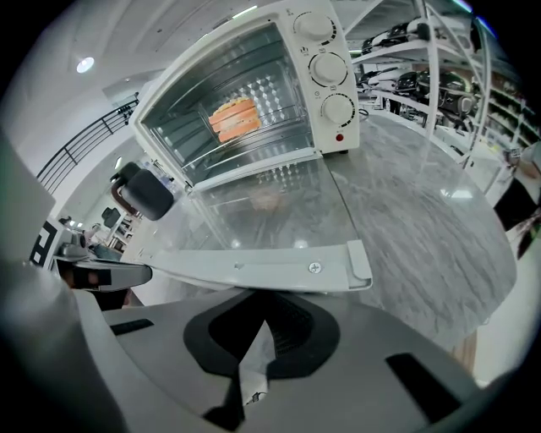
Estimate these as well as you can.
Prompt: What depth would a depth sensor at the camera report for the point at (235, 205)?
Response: 23.6 cm

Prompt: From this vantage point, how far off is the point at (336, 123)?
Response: 15.0 cm

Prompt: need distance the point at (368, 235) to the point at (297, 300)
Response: 11.1 cm

